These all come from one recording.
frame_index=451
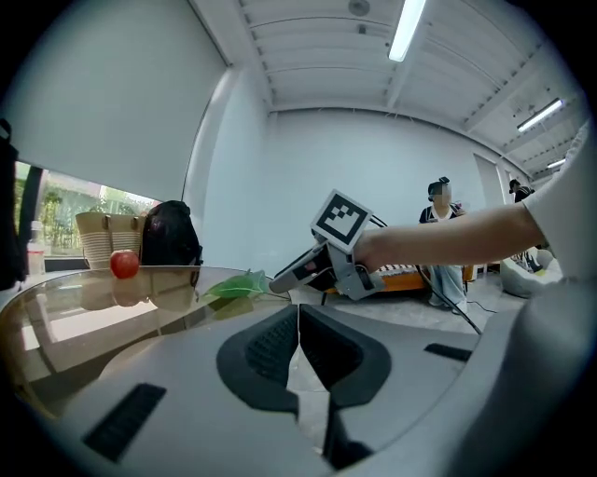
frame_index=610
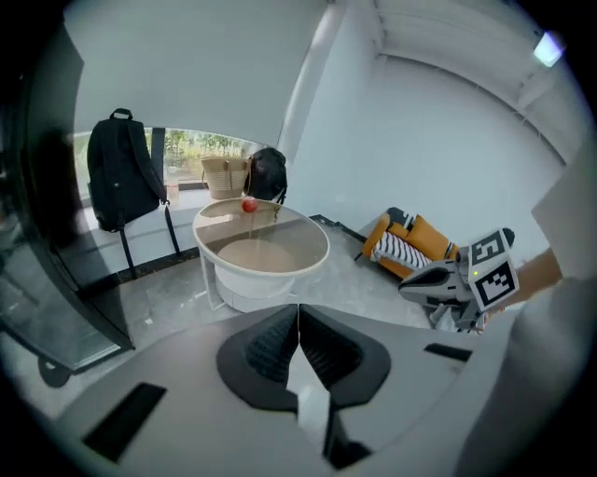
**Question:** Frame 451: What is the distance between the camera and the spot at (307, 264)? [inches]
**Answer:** The depth is 8 inches.

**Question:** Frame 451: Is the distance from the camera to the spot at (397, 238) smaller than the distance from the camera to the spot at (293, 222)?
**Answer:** Yes.

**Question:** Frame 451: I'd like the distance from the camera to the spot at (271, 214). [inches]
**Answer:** 75 inches.

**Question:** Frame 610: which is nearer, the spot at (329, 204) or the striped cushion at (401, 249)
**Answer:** The striped cushion at (401, 249) sits closer.

